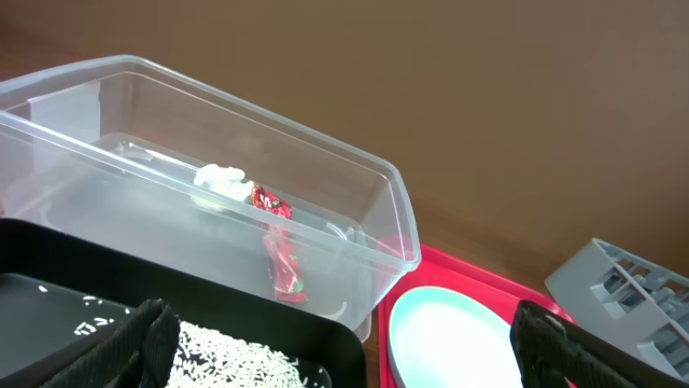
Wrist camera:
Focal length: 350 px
Estimate depth: the point at x=408, y=152.
24.0 in
Estimate the distance between the camera and the point at x=439, y=30.
20.3 in
Find the distance between the point at x=263, y=45 and the camera.
21.1 in
